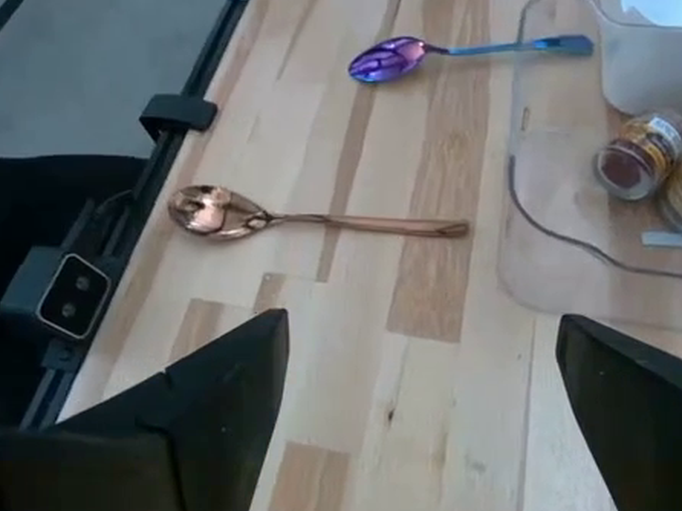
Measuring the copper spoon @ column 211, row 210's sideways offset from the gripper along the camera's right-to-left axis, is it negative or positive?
positive
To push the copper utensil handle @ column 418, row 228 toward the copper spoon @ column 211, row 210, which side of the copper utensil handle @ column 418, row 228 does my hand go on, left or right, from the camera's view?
right
